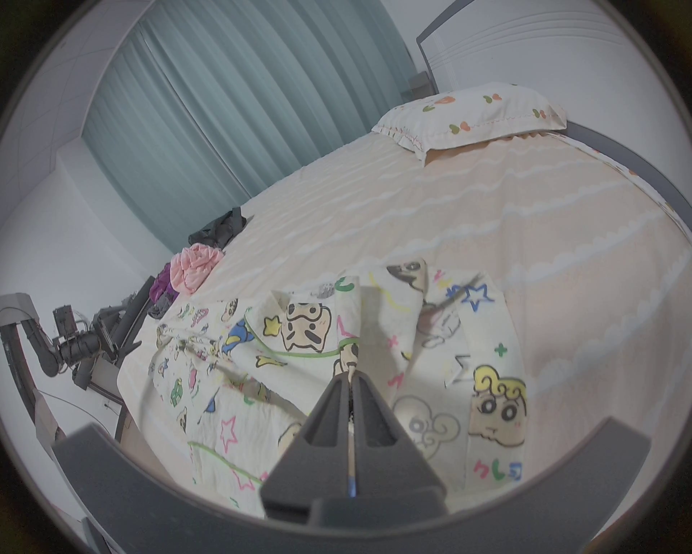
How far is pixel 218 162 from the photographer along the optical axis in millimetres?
1272

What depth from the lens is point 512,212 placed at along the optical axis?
15.2 centimetres

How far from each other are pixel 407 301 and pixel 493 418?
0.085 m

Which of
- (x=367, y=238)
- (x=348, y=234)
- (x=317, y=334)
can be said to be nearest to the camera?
(x=317, y=334)

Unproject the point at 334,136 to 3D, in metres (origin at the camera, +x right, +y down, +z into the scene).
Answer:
(-0.088, -1.060, 1.200)

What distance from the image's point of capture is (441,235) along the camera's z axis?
0.589ft

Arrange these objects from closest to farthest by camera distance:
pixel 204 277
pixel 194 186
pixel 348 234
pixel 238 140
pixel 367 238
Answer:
1. pixel 367 238
2. pixel 348 234
3. pixel 204 277
4. pixel 238 140
5. pixel 194 186

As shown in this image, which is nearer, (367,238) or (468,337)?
(468,337)

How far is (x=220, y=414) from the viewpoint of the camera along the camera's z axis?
106 mm

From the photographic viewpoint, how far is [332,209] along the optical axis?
35.4 cm

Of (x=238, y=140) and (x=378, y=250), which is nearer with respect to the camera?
(x=378, y=250)

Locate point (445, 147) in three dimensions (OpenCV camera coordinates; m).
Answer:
(0.186, -0.243, 0.280)

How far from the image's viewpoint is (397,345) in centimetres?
10.8

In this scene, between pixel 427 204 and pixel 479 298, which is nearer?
pixel 479 298

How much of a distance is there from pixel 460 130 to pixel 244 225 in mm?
768

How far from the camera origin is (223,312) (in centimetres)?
27.6

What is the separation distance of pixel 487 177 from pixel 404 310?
251 mm

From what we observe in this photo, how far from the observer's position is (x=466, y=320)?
0.105 m

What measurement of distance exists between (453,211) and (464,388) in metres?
0.188

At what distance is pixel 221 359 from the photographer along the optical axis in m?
0.189

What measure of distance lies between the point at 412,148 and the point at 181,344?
2.034 ft

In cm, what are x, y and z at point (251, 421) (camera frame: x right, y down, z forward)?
(-6.6, 10.1, 10.2)

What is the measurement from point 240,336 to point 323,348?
9.0 cm
